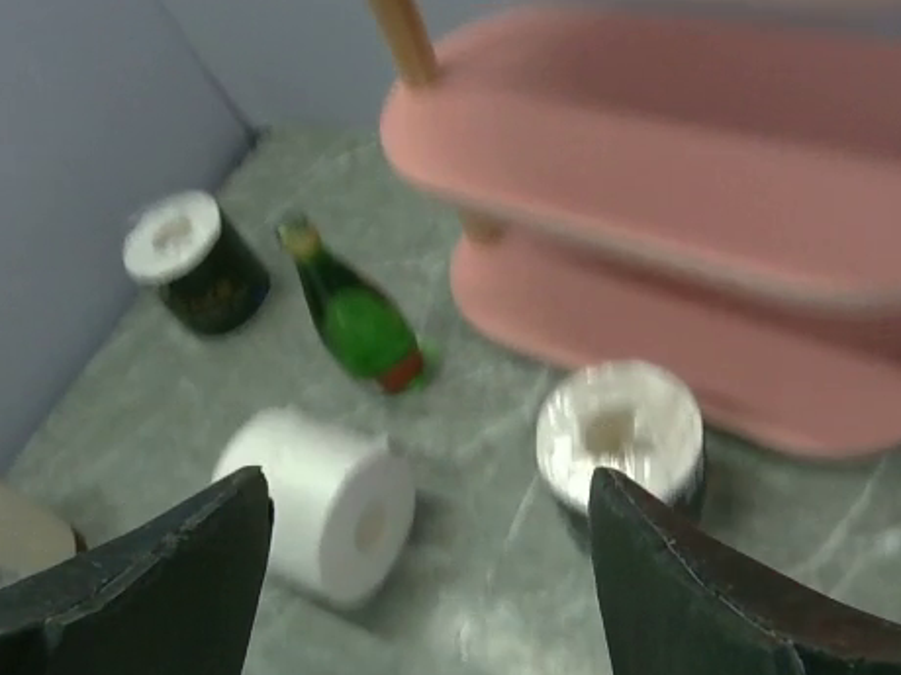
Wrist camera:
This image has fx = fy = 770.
If the gripper moved a little to the right in this view, would it get closer to the white paper-towel roll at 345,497?

no

From the camera's view, which side of the white paper-towel roll, right or left, is nearer to the gripper?

right

If this picture were rotated 90 degrees clockwise, which of the green bottle at 367,335 or the white paper-towel roll would be further left?

the white paper-towel roll

